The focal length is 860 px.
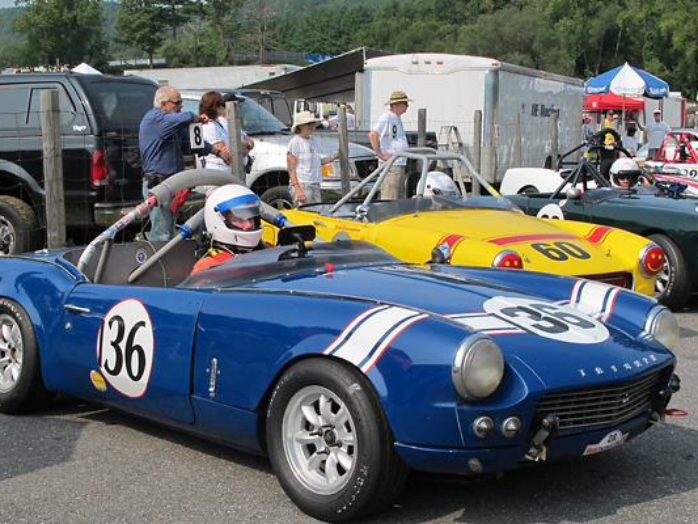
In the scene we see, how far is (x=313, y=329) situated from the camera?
130 inches

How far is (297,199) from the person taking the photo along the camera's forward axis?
29.3 feet

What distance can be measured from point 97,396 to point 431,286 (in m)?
1.77

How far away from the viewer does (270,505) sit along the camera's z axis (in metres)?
3.45

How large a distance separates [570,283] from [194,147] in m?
4.55

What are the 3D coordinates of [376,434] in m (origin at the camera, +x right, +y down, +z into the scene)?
(0.10, 0.61, 3.05)

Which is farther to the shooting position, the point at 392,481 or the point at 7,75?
the point at 7,75

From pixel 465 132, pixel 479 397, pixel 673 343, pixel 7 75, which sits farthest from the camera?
pixel 465 132

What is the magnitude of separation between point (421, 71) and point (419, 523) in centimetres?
1595

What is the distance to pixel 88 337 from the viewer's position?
419cm

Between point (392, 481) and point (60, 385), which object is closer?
point (392, 481)

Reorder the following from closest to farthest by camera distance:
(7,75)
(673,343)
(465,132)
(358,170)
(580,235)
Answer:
(673,343), (580,235), (7,75), (358,170), (465,132)

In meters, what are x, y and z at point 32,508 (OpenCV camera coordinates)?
(-1.28, 1.00, 3.46)

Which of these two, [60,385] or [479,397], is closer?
[479,397]

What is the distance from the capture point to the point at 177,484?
12.1ft

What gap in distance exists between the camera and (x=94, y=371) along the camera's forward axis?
4.18 m

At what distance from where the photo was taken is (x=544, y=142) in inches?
813

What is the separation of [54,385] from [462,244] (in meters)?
2.97

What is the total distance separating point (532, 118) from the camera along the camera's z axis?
1975 cm

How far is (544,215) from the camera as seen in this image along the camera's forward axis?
27.9ft

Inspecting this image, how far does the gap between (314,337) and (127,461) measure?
52.4 inches

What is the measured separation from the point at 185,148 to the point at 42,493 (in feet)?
17.2

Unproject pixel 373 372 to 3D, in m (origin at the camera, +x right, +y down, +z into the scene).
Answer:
(0.09, 0.40, 3.09)
